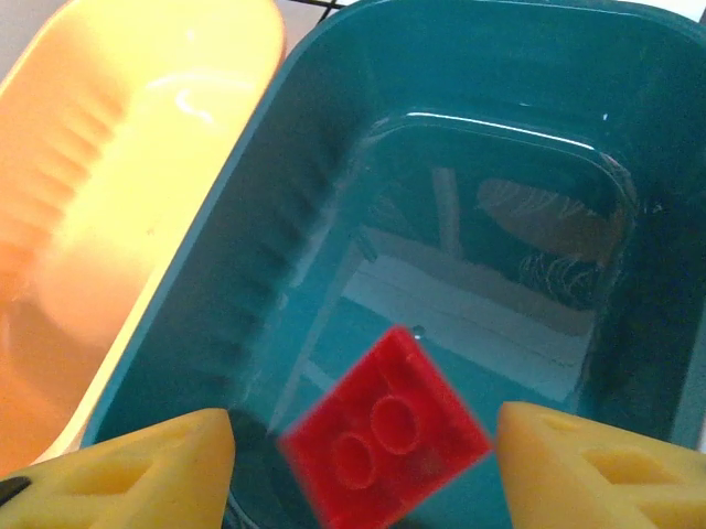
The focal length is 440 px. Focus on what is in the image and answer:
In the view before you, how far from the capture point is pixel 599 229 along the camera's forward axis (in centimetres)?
18.4

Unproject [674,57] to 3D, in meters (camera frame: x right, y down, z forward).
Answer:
(0.105, -0.069, 0.141)

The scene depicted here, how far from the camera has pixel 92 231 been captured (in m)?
0.268

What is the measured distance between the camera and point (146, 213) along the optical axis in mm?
260

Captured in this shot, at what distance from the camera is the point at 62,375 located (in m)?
0.238

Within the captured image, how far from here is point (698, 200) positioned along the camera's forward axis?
0.138m

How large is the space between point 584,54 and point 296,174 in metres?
0.124

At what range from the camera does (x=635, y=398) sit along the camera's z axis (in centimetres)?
13.0

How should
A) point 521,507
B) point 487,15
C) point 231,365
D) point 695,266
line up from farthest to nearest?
point 231,365 → point 487,15 → point 695,266 → point 521,507

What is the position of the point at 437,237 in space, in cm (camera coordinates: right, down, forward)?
(4.0, -1.5, 20.4)

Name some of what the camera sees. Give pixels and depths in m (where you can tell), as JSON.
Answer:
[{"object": "dark teal tray", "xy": [530, 132], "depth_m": 0.201}, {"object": "blurred red brick", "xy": [386, 435]}]

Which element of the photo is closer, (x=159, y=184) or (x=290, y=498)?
(x=290, y=498)

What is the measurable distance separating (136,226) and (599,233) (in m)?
0.246

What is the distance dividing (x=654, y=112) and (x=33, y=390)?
32.1cm

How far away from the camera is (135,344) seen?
0.155 meters

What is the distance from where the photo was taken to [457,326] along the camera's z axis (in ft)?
0.618

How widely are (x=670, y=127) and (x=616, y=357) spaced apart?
0.084 meters

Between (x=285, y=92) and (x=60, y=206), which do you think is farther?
(x=60, y=206)
